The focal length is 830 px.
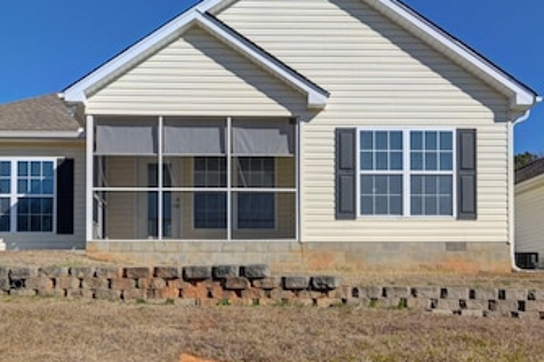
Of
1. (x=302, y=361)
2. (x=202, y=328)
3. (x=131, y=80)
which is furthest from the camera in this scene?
(x=131, y=80)

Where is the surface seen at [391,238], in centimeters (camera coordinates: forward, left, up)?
(1432, -206, -99)

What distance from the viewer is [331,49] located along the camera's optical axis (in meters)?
14.8

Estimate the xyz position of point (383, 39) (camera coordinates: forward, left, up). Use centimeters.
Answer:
(1478, -200, 253)

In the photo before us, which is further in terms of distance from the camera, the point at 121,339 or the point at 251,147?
the point at 251,147

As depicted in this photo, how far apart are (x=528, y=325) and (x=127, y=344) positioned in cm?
424

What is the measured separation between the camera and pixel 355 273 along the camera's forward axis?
13.3 metres

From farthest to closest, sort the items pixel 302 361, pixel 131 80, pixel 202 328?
1. pixel 131 80
2. pixel 202 328
3. pixel 302 361

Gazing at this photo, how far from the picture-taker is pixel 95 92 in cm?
1406

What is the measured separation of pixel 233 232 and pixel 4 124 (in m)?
5.16

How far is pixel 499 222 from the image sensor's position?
1445cm

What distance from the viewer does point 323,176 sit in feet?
47.1

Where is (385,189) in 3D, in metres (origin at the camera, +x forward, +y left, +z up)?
(14.42, -1.97, -0.15)

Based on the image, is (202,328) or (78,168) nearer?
(202,328)

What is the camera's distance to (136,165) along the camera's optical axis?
620 inches

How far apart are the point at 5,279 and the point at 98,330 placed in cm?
314

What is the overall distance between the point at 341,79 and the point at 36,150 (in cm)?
631

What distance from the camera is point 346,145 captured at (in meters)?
14.3

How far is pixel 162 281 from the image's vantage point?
10.8 meters

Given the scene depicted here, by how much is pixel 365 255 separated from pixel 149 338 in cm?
675

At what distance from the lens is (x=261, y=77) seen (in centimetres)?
1428

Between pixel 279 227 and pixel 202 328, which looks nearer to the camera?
pixel 202 328

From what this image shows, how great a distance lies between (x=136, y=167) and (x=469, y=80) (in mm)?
6363
